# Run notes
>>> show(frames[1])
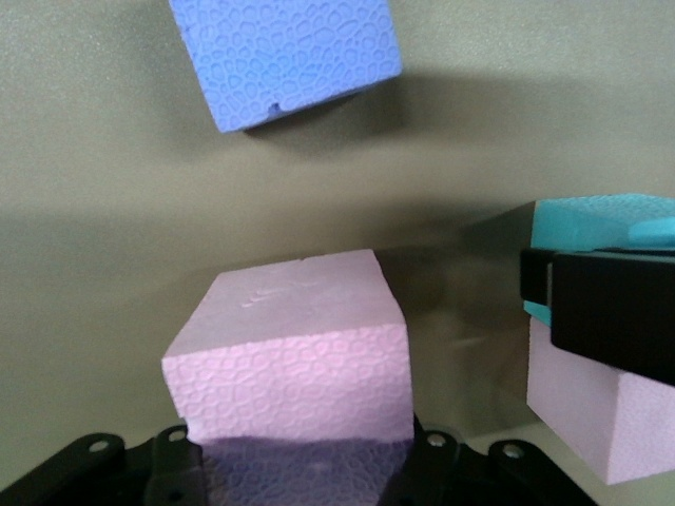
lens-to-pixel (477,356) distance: 22.8 cm
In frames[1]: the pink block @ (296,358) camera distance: 9.6 cm
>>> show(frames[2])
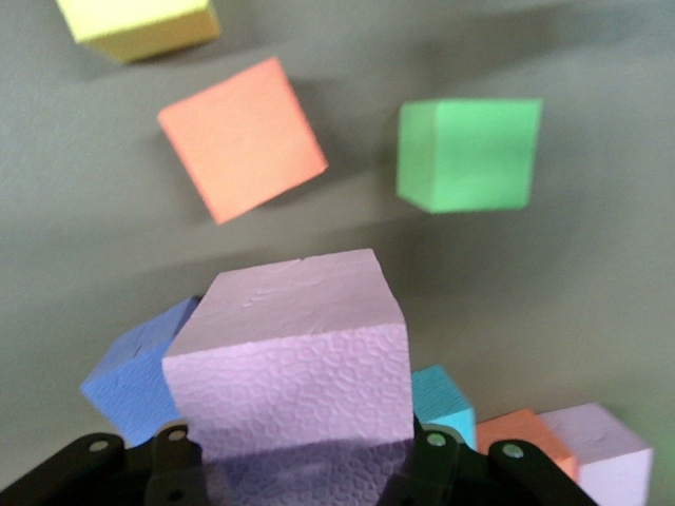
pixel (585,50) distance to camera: 27.9 cm
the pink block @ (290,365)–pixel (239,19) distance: 22.0 cm
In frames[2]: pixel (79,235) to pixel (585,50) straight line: 35.7 cm
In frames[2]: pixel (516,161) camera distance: 22.6 cm
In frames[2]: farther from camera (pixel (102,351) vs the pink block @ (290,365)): pixel (102,351)
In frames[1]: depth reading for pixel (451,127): 19.0 cm
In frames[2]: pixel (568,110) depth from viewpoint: 28.9 cm
